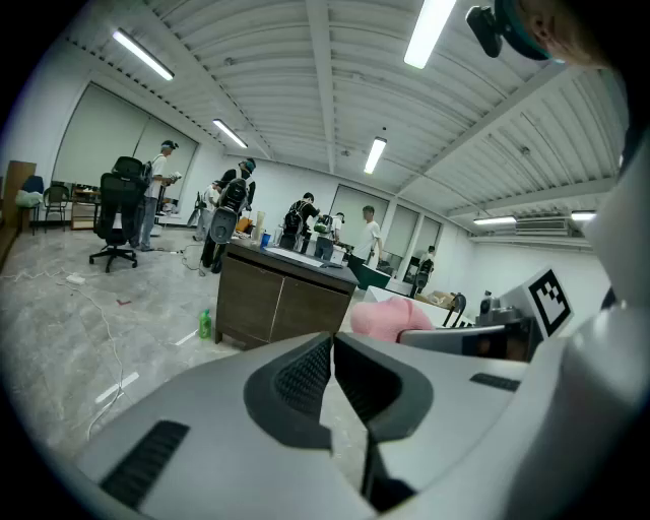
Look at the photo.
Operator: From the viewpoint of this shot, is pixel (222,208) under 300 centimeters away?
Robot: Yes.
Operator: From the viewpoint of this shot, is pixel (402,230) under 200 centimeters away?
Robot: No.
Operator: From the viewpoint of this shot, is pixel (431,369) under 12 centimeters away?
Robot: Yes.
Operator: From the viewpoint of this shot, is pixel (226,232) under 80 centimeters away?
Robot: No.
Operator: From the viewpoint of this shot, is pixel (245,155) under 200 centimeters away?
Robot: No.
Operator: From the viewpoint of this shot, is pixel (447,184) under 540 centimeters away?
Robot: Yes.
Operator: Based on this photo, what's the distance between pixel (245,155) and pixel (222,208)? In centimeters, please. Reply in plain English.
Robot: Roughly 368 centimeters.
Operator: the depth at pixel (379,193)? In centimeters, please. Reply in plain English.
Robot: 414 centimeters.
